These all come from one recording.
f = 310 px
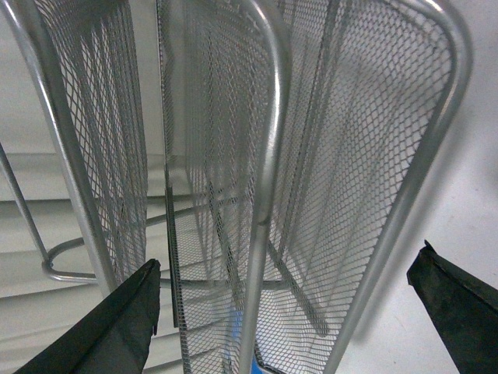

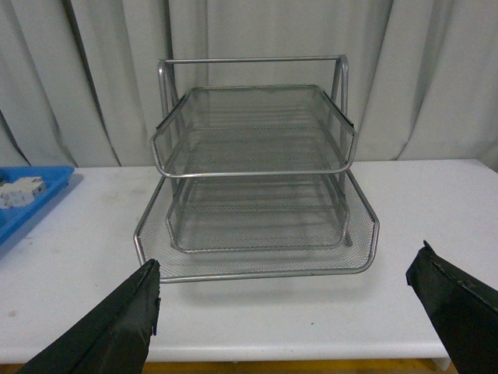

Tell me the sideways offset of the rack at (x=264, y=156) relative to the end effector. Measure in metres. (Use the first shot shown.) To be in line with the rack at (x=264, y=156), the fingertips should slide 0.004 m to the left.
